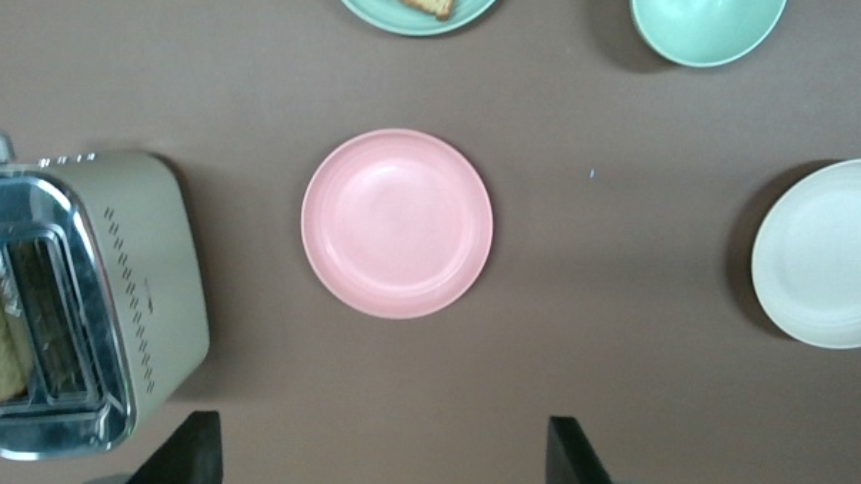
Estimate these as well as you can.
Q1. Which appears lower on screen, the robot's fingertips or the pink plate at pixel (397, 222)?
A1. In the image, the robot's fingertips appear lower than the pink plate at pixel (397, 222).

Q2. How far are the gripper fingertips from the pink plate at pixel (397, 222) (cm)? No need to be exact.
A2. Around 44 centimeters to the pink plate at pixel (397, 222).

